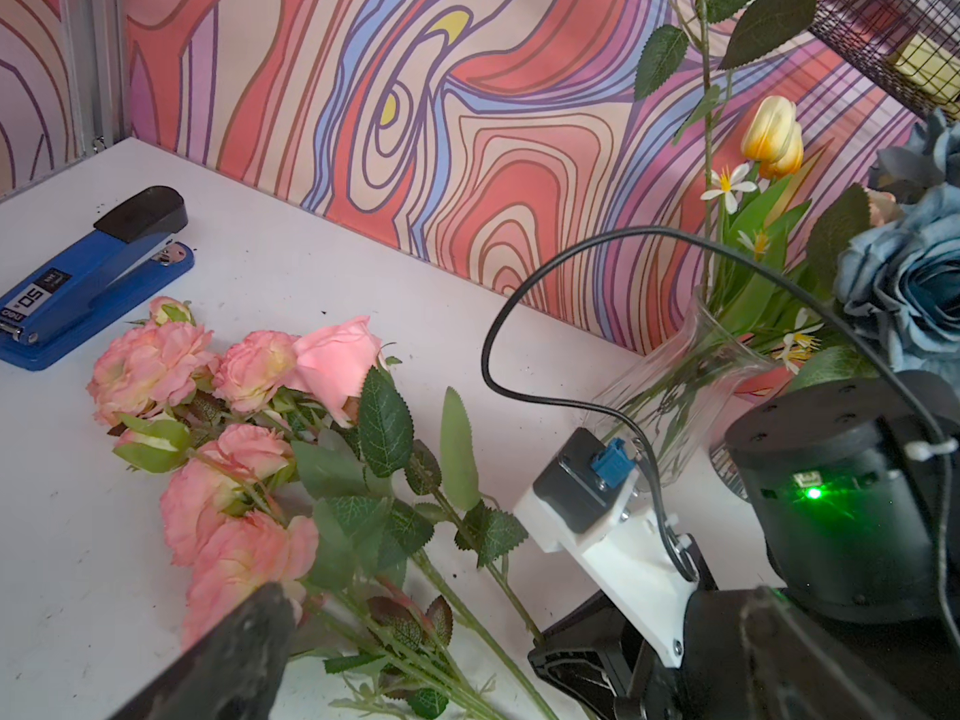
In pixel coordinates, is x of the pink rose at <254, 552> minus x of the blue rose at <952, 286> negative or positive?
Answer: Negative
If a cursor moved straight across the picture from left to right, would it pass the pink rose at <254, 552> before the blue rose at <952, 286>?
Answer: Yes
Plotting raw top-origin pixel (x, y) centers on a standard y-up chart, which point sits nearer the chart's bottom, the blue rose at <952, 286> or the pink rose at <254, 552>?
Answer: The blue rose
